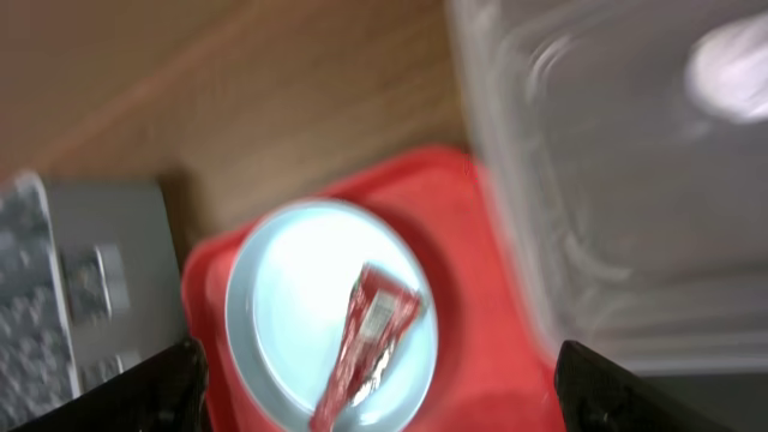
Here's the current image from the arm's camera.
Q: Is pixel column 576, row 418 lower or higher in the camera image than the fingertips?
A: lower
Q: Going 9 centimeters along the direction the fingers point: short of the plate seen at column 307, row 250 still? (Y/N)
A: Y
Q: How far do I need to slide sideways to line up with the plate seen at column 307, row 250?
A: 5.8 centimeters left
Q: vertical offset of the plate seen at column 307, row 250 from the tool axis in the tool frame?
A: 8.1 centimeters down
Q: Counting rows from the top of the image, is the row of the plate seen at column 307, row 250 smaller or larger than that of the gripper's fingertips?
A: smaller
